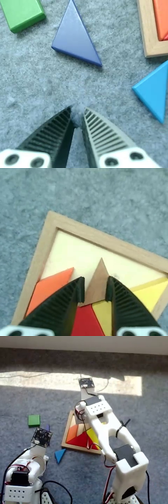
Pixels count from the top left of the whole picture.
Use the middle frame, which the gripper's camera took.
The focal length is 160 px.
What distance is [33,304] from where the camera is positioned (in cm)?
14.5

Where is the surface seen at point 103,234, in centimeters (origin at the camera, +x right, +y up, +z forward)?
(1.5, 1.4, 12.4)

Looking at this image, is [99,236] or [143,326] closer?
[143,326]

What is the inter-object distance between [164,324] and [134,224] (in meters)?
0.098

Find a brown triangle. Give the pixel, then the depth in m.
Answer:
(99, 273), 0.136 m

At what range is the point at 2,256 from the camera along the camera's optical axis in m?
0.149

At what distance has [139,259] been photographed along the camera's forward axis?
124 millimetres

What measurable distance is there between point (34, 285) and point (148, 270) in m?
0.099

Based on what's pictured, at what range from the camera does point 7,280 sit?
153mm

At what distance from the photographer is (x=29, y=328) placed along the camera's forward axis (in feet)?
0.250

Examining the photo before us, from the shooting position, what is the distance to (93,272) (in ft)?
0.453

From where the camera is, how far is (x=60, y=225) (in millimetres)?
127

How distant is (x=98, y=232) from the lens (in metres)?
0.125

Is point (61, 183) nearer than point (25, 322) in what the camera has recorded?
No

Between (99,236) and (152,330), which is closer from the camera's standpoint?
(152,330)

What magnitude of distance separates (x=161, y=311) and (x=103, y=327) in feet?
0.172

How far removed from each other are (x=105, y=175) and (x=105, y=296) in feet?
0.320

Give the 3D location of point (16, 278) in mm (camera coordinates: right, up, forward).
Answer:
(-62, -25, 152)
